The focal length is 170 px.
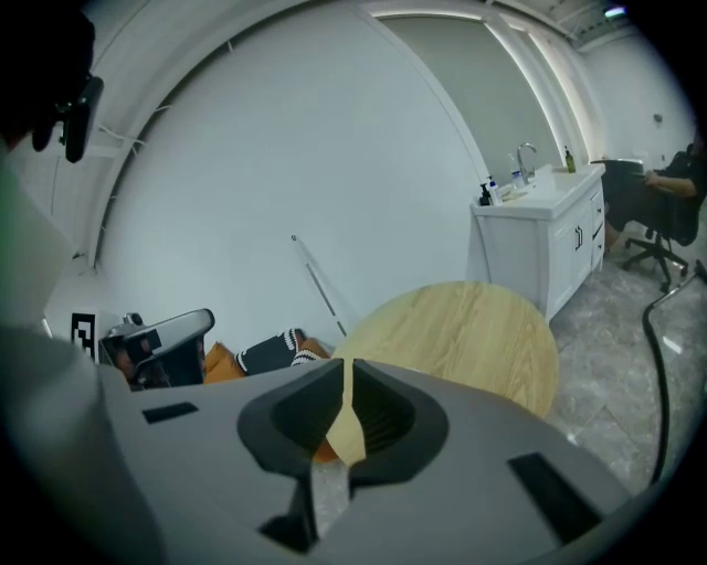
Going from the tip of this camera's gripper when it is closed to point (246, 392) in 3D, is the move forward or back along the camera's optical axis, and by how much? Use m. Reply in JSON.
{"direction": "back", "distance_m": 0.050}

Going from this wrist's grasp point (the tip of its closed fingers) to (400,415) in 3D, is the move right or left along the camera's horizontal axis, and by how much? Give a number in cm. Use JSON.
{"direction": "right", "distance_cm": 2.8}

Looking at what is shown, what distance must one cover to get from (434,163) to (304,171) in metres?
0.69

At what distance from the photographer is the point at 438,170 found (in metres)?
0.74

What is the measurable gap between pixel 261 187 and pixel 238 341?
110.7 cm

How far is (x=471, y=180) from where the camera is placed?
2.454 ft

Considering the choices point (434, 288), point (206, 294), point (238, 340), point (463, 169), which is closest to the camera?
point (434, 288)

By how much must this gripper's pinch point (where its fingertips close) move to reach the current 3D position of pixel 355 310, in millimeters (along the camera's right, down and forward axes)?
(25, 131, 903)

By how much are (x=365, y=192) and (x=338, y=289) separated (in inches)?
21.63

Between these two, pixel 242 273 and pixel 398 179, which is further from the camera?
pixel 242 273

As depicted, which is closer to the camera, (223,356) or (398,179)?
(398,179)

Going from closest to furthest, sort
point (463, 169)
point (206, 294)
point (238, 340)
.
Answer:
point (463, 169) < point (206, 294) < point (238, 340)

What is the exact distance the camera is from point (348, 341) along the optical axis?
1.832ft

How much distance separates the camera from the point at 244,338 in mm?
1090

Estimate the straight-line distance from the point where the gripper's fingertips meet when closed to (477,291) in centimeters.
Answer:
47.5

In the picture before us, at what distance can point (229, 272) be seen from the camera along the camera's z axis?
0.92 m

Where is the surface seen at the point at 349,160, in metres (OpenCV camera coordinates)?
(-0.013, -0.603, 0.730)

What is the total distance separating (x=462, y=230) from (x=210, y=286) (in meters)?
1.65

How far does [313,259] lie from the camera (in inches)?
35.52

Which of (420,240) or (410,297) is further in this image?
(420,240)

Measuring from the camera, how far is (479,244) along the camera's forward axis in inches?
34.33

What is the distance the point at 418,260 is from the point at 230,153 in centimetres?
124.6

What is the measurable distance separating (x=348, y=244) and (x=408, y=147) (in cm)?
61.0

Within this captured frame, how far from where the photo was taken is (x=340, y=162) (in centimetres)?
73.3

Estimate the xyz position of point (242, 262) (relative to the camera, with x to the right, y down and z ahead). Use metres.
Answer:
(-0.660, -0.112, 0.896)

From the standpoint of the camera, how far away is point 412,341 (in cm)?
40.6

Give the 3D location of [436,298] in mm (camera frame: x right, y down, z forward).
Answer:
(269, 57, 496)
